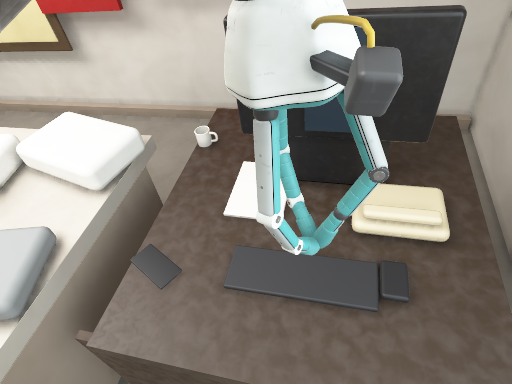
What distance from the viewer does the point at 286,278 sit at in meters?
1.053

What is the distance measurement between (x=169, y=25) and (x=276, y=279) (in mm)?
2410

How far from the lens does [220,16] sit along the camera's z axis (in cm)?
256.9

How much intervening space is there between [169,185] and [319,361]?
1942 millimetres

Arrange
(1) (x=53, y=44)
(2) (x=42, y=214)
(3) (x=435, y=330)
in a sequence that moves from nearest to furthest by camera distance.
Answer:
(3) (x=435, y=330), (2) (x=42, y=214), (1) (x=53, y=44)

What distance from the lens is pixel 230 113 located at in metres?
1.770

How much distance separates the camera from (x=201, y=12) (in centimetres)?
258.0

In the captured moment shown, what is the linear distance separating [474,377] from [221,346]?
636mm

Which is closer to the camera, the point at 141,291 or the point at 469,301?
the point at 469,301

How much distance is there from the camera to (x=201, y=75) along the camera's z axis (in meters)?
2.969

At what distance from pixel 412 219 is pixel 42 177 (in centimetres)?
151.1

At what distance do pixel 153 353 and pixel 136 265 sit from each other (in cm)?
31.1

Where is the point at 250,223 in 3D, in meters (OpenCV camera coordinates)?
(-0.020, 0.114, 1.244)

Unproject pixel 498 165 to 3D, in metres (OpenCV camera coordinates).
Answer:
(1.493, -0.163, 2.114)

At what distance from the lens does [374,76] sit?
0.132m

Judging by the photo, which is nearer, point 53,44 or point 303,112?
point 303,112

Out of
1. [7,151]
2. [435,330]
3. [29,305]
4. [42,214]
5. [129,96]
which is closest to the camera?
[435,330]

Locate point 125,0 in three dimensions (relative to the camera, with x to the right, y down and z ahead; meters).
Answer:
(-1.006, -1.477, 2.648)

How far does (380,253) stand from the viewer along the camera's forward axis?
1098mm

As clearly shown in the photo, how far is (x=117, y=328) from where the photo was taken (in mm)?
1020

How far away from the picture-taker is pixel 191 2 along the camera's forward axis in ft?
8.348

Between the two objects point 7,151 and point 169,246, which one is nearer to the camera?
point 169,246

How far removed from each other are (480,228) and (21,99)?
4292 mm
